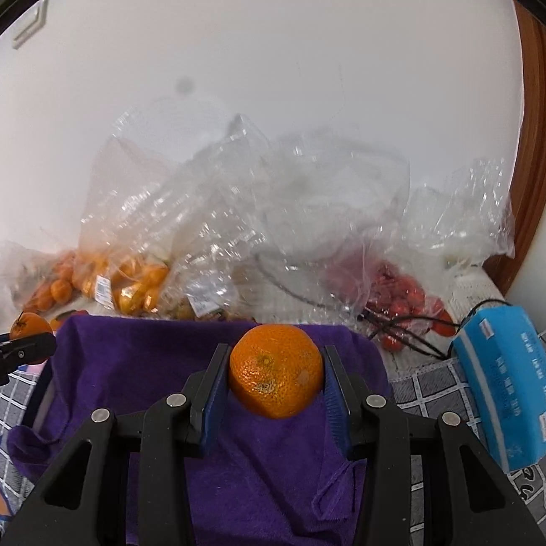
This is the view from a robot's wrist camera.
[request] Can I get the width of the large orange near (276, 376)? Roughly is fine.
[reply] 38 mm
[request] What's the camera depth reading for the large orange near (276, 376)? Roughly is fine.
[reply] 94 mm
[request] Compute the norm of the vector from the purple towel near (272, 482) to the large orange near (276, 376). Roughly is fine.
[reply] 129 mm
